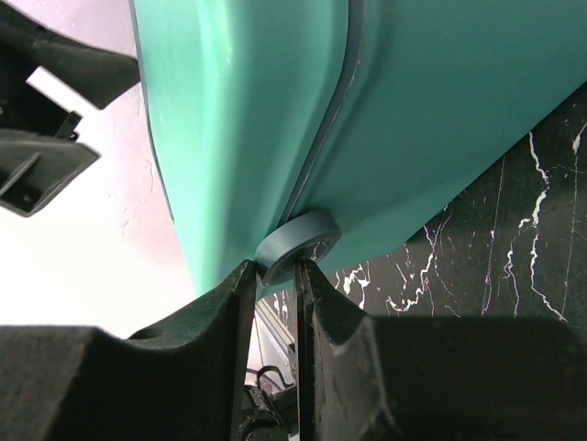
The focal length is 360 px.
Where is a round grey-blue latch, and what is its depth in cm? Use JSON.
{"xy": [298, 247], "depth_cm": 14.0}
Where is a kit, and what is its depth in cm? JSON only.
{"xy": [414, 111], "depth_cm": 11.7}
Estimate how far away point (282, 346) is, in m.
0.667
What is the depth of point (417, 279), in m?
0.269
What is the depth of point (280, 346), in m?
0.681
